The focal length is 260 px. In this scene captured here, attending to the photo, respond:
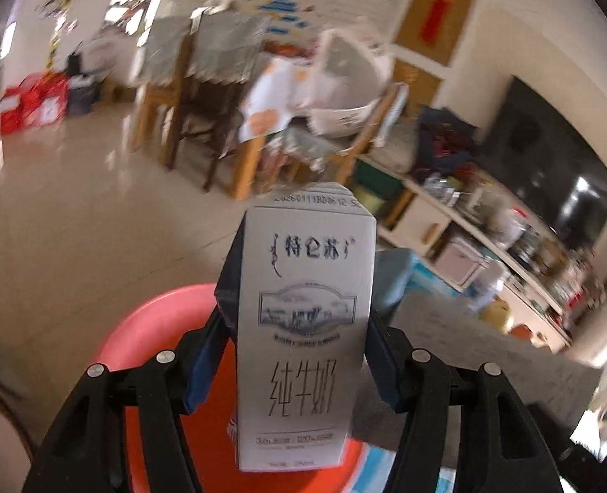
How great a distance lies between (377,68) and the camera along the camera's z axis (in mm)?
930

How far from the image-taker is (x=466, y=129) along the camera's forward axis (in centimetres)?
121.9

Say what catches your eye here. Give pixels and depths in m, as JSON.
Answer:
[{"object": "pink basin", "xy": [139, 336], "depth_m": 0.174}, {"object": "upright milk carton", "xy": [304, 328], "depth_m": 0.095}]

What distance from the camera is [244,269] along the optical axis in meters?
0.10

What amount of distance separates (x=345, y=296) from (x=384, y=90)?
1.30m

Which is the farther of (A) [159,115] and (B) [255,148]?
(A) [159,115]

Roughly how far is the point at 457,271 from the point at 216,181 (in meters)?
1.50

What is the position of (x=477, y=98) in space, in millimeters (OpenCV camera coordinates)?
(1109, -915, 1136)

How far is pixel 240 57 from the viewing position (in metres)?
0.81

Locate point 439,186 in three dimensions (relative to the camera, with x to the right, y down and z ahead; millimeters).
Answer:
(744, -322, 1228)

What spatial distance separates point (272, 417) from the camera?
0.09 m

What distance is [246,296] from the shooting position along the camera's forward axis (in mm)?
93

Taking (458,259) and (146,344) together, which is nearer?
(146,344)

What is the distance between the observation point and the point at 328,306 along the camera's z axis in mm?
97

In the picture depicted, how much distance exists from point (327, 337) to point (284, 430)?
0.05 metres

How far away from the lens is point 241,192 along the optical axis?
1.32 meters

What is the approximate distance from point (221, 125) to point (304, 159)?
48.2 cm
